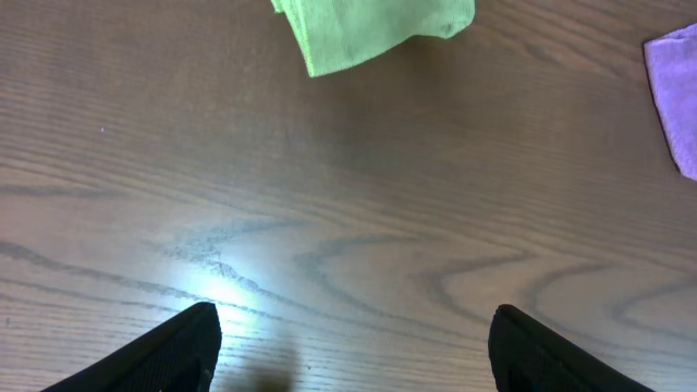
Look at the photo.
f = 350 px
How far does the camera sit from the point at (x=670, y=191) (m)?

0.351

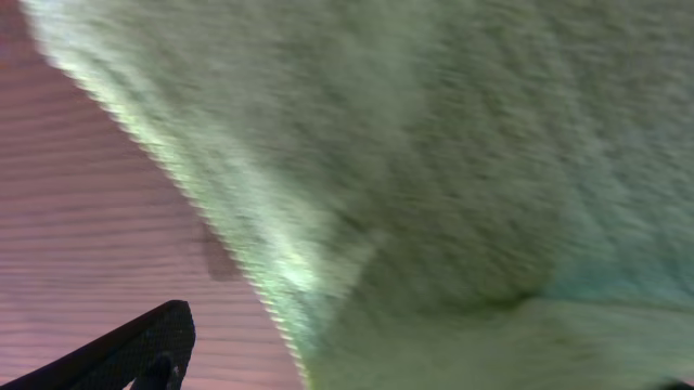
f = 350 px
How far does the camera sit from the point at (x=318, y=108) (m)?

0.076

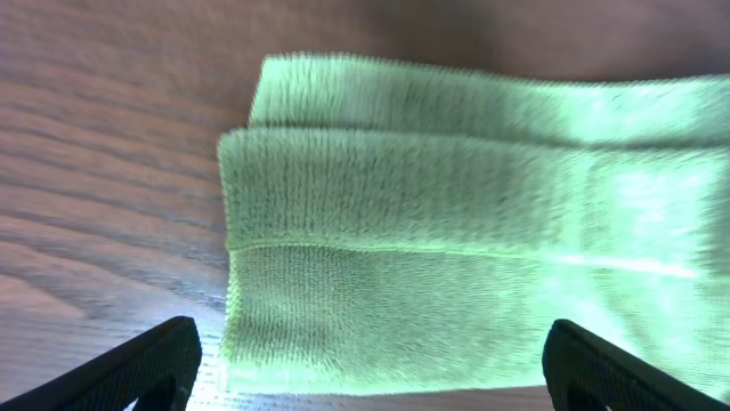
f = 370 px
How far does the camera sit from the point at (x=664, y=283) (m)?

0.179

